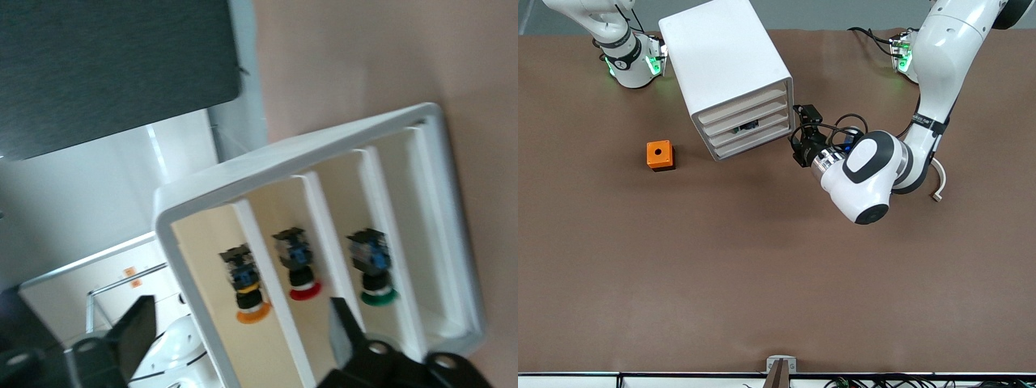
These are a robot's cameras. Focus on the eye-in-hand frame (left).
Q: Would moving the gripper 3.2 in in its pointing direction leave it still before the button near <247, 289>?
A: yes
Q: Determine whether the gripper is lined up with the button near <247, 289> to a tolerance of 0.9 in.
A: no
